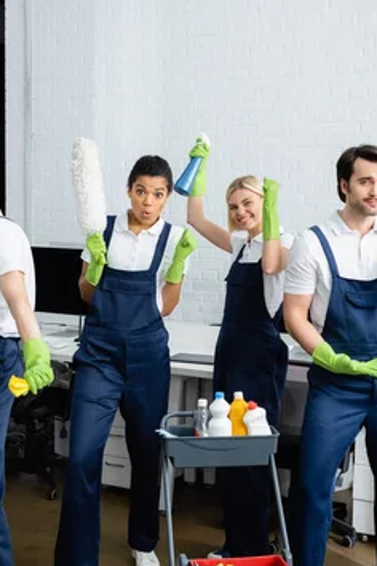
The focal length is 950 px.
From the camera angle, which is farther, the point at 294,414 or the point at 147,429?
the point at 294,414

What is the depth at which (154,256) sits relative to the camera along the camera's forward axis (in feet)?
11.3

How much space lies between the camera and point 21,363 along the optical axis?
3.05m

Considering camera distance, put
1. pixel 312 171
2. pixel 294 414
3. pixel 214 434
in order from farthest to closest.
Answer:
1. pixel 312 171
2. pixel 294 414
3. pixel 214 434

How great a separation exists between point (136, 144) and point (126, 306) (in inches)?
106

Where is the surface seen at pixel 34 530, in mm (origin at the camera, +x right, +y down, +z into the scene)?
(-678, 1086, 4156)

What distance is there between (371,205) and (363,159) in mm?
151

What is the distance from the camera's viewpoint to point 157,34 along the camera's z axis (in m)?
5.83

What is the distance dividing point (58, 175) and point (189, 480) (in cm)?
227

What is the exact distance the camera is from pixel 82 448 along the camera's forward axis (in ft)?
10.9

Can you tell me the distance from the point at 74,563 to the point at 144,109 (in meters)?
3.30

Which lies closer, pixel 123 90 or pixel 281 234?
pixel 281 234

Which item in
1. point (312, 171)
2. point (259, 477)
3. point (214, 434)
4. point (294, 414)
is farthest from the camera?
point (312, 171)

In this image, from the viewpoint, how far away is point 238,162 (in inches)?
221

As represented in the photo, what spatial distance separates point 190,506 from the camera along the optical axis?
4.51 metres

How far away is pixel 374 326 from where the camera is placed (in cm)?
313

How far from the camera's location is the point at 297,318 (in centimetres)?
312

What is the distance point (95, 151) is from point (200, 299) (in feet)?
8.47

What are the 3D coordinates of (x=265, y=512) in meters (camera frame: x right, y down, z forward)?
(0.29, 0.85, 3.49)

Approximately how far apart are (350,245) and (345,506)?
1.69m

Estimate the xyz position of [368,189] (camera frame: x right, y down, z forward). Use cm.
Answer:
(58, -30, 306)

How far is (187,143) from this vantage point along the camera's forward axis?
5780 millimetres

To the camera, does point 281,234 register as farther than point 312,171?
No
